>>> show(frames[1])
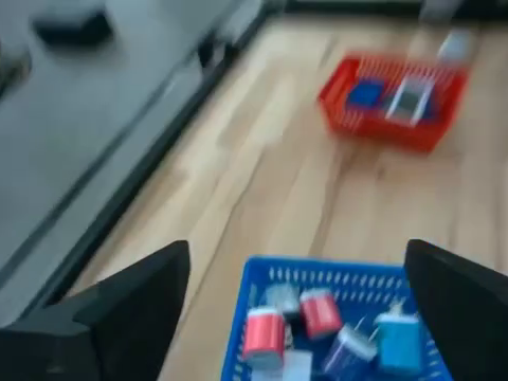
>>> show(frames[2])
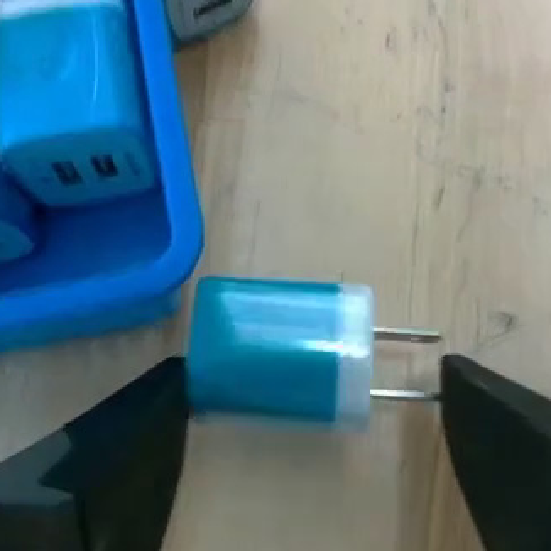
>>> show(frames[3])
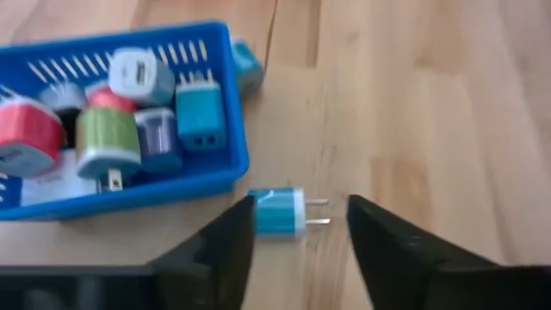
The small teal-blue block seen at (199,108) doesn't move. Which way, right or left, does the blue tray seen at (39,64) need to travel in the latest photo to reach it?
right
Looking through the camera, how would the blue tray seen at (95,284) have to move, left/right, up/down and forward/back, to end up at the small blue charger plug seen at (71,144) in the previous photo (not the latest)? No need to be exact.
0.02m to the left / 0.03m up / 0.04m forward
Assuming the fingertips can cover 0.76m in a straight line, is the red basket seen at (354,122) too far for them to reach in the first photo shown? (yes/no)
no
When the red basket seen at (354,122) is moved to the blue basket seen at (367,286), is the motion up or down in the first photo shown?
down
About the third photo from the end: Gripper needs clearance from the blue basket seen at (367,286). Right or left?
left
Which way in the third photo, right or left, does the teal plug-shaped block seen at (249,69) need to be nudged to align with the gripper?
right
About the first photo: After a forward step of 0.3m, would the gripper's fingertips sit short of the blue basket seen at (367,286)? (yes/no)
no
